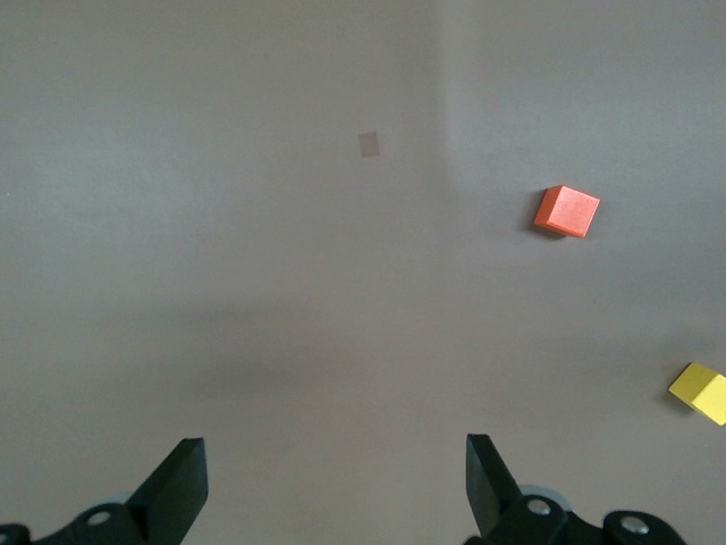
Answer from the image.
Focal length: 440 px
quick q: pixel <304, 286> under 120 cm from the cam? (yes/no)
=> Yes
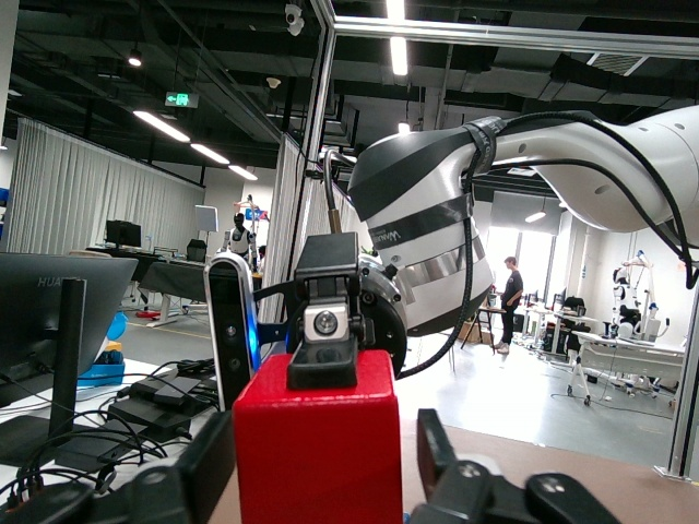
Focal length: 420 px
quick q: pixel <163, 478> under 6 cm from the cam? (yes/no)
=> No
